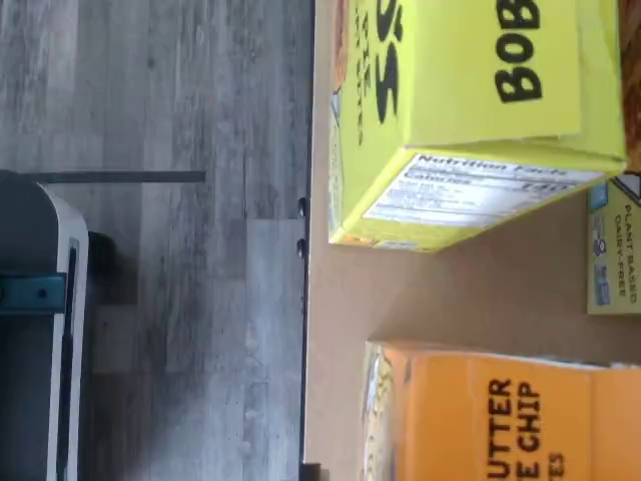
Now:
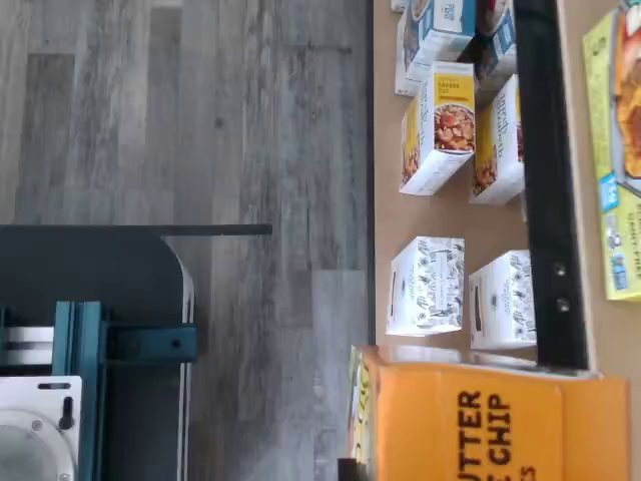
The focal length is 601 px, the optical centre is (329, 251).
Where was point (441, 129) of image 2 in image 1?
hidden
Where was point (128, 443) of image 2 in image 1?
[0, 394]
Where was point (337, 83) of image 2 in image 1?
[278, 18]
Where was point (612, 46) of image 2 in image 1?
out of view
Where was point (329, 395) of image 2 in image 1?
[261, 347]
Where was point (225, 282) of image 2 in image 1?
[156, 231]
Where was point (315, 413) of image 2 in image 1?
[247, 365]
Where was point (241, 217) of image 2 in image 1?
[174, 164]
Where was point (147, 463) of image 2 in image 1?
[19, 415]
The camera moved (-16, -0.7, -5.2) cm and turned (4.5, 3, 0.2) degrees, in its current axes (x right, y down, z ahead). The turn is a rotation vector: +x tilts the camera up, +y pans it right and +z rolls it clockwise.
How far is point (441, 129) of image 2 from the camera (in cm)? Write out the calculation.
In image 1: hidden, so can't triangulate
Depth by eye ≈ 82.4 cm
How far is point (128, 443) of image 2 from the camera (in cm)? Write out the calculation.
In image 1: (0, 394)
Lens distortion: small
With the camera's turn undone = (0, 394) rotated by (-4.5, -3, -0.2) degrees = (-50, 452)
Shift in x = -50 - 128 = -178 px
Pixels from centre = -50 - 329 = -379 px
Depth = (focal length · move right - pixels from centre · move ahead) / shift = (601 · (-16) - (-379) · (-5.2)) / (-178) = (-9616 - 1970.8) / (-178) = -11586.8 / (-178) = 65.1 cm
